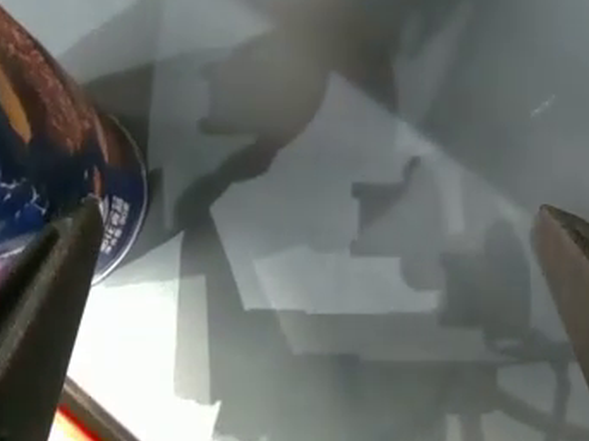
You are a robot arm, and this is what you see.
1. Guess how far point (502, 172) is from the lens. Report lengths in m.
0.206 metres
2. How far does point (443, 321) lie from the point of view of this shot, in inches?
7.5 inches
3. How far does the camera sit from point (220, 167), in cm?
20.2 centimetres
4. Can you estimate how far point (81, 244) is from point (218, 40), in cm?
12.8 centimetres
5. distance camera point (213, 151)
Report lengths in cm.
20.4 centimetres
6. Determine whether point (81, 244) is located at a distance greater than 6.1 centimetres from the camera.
yes
